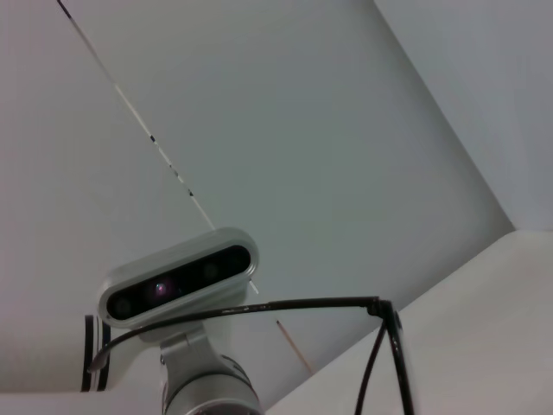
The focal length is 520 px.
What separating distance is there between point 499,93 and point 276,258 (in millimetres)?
351

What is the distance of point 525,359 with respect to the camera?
0.52m

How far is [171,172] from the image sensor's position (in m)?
0.67

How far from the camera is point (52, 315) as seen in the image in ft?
2.15

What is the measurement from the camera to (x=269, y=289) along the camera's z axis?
2.314 feet

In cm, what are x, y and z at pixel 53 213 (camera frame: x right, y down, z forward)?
(-28.0, 0.5, 64.5)

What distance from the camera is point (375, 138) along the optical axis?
732 millimetres

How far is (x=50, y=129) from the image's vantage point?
639 millimetres

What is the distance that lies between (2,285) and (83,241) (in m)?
0.11

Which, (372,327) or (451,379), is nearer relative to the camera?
(451,379)

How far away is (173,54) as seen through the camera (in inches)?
26.12

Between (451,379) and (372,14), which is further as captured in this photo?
(372,14)

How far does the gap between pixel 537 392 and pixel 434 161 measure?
1.210 ft

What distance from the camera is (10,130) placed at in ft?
2.06

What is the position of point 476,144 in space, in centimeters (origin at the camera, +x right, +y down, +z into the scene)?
(28.1, -9.3, 76.3)

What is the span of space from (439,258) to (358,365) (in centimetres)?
19.7

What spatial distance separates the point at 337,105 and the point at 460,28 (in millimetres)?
177

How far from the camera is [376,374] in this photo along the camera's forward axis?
649 mm

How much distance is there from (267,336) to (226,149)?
257mm

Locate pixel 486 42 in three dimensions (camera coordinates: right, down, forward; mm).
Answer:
(237, -192, 612)
